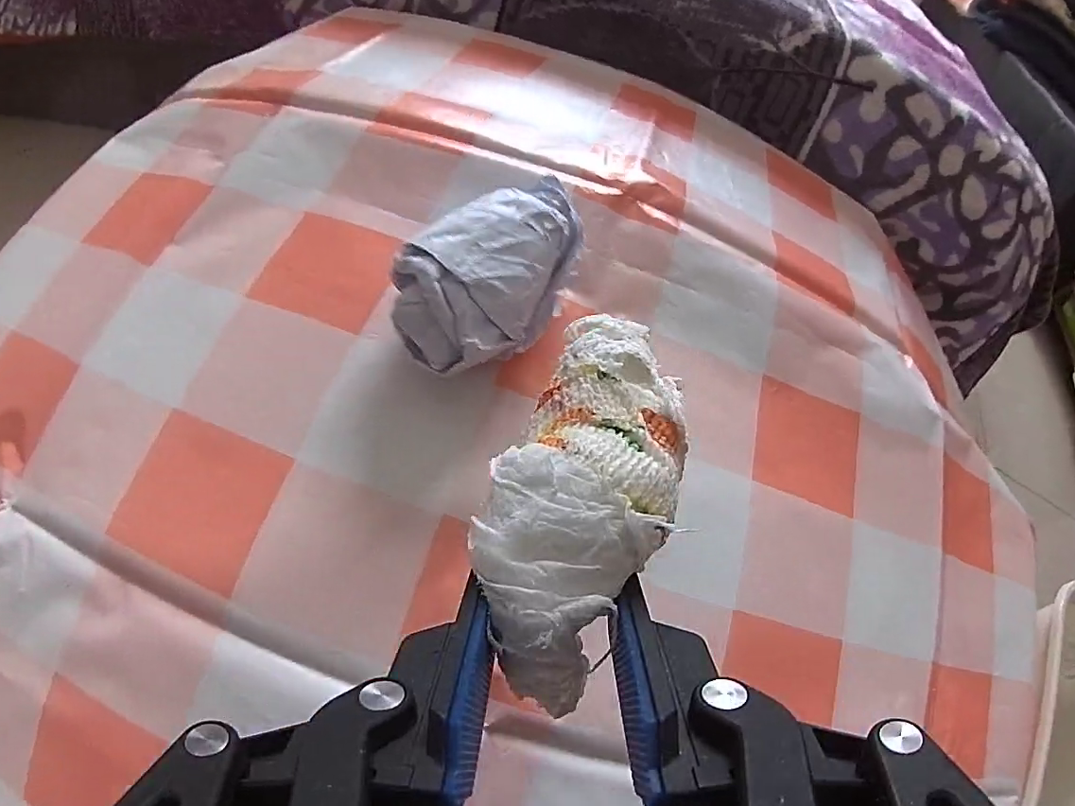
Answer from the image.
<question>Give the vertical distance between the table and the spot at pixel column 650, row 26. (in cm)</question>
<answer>3.0 cm</answer>
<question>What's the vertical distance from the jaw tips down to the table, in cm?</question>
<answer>6.2 cm</answer>
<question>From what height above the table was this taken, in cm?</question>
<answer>19.1 cm</answer>
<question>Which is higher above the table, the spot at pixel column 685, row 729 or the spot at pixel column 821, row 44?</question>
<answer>The spot at pixel column 685, row 729</answer>
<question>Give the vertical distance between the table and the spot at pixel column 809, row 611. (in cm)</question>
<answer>0.0 cm</answer>
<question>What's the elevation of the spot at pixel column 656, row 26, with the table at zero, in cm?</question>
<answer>3.1 cm</answer>
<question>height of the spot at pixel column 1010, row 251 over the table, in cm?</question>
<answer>2.8 cm</answer>
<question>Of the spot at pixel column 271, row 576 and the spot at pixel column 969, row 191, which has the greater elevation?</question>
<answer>The spot at pixel column 969, row 191</answer>
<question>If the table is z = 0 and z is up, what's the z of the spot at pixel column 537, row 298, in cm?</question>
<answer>2.6 cm</answer>
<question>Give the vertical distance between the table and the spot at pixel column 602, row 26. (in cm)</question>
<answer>1.7 cm</answer>
